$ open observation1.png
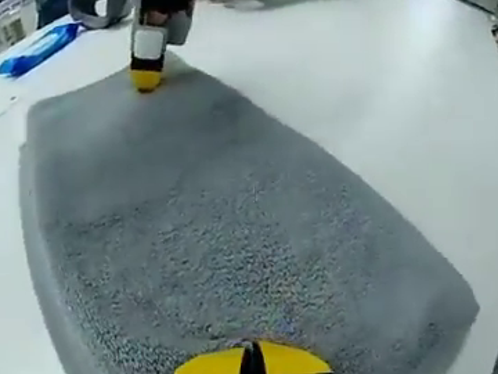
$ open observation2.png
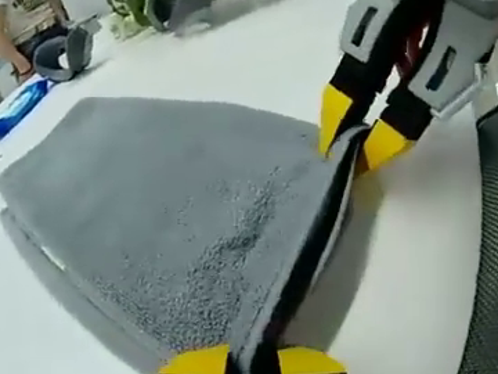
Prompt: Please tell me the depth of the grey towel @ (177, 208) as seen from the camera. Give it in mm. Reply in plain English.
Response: Depth: 181 mm.

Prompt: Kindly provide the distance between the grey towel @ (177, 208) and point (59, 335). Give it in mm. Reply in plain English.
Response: Straight line: 115 mm.

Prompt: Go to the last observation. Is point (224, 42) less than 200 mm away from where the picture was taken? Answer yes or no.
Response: No

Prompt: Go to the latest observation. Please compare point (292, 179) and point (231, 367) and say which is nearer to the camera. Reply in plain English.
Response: Point (231, 367) is closer to the camera.

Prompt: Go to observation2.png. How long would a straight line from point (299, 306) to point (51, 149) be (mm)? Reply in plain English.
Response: roughly 314 mm

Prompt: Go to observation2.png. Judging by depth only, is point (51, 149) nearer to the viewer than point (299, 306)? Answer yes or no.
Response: No

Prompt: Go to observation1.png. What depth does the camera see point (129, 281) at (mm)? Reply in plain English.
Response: Approximately 126 mm.

